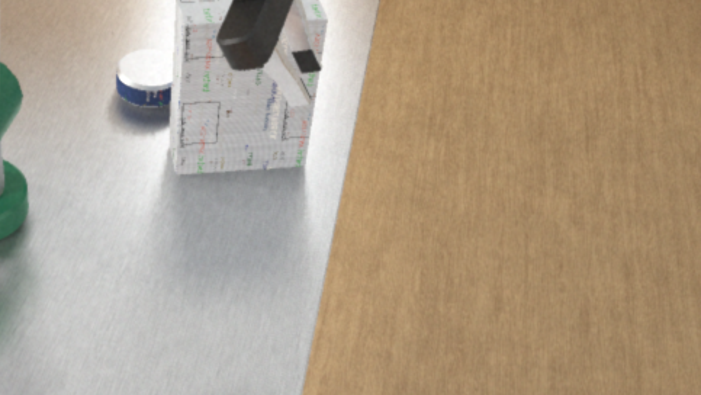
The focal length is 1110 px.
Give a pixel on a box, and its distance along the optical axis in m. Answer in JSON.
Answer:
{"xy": [231, 102], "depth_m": 1.234}

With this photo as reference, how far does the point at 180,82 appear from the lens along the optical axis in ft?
3.929

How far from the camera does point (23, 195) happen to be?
1176 mm

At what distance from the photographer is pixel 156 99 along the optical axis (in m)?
1.359

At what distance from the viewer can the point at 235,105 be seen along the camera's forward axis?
1.239 m

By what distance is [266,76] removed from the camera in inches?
48.14

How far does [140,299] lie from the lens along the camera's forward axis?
3.720ft

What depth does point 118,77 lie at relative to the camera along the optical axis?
136.2 cm

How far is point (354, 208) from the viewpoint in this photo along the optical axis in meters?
2.577

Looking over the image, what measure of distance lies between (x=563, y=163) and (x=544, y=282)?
1.423ft

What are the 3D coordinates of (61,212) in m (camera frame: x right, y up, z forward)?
(-0.320, -0.017, 1.211)

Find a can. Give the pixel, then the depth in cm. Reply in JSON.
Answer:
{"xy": [145, 79], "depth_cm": 135.7}

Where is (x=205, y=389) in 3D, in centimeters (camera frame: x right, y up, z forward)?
(-13.9, -18.5, 106.2)
